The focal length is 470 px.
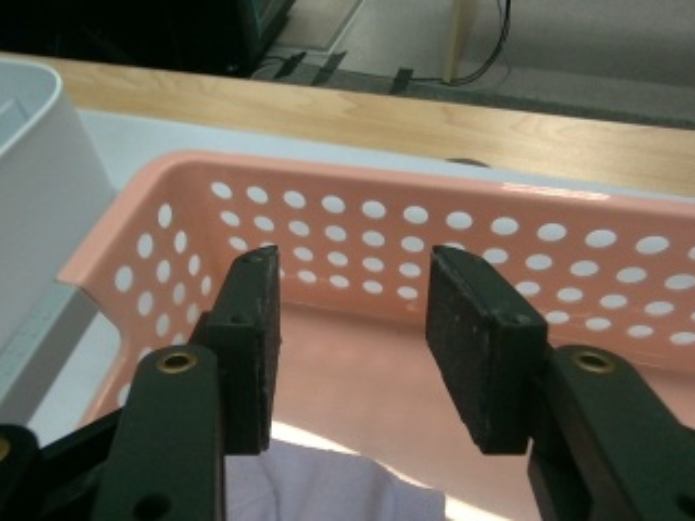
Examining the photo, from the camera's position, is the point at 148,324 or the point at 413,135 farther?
the point at 413,135

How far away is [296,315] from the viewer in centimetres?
22.5

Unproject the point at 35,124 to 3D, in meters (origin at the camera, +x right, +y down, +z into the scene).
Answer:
(-0.144, -0.063, 0.209)

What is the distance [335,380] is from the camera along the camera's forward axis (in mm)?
204

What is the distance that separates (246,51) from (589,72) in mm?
1095

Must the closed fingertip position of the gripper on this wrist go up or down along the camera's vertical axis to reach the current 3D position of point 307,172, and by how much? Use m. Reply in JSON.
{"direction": "up", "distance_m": 0.038}

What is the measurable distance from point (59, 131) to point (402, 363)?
0.655ft

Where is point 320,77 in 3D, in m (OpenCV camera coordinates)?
(-0.098, -0.649, 1.662)

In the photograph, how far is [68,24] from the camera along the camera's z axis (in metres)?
1.24

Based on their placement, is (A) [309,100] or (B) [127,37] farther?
(B) [127,37]

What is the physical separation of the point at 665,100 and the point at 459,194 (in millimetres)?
1617

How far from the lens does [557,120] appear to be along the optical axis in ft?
1.10

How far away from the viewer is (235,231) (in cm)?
20.0

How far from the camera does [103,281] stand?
151mm

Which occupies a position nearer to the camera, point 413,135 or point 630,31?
point 413,135

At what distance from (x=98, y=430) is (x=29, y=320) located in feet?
0.31

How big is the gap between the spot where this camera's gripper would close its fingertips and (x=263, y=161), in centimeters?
8.0

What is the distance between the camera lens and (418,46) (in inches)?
67.67

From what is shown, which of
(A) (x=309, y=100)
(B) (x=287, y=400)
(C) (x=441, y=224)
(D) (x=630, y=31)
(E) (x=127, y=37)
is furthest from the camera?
(D) (x=630, y=31)

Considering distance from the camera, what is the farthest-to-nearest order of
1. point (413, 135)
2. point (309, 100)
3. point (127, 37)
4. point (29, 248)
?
point (127, 37) > point (309, 100) > point (413, 135) > point (29, 248)

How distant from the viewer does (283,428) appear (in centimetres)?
19.3

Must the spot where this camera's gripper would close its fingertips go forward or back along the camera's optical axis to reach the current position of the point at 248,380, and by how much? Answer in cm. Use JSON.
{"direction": "back", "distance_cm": 4.0}

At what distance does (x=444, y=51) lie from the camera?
1687 millimetres

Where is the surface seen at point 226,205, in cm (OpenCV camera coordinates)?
(-4.9, -2.3, 19.0)

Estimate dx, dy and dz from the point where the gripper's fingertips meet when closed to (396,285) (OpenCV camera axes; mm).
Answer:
(19, 4, 90)

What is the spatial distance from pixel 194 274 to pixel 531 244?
135mm
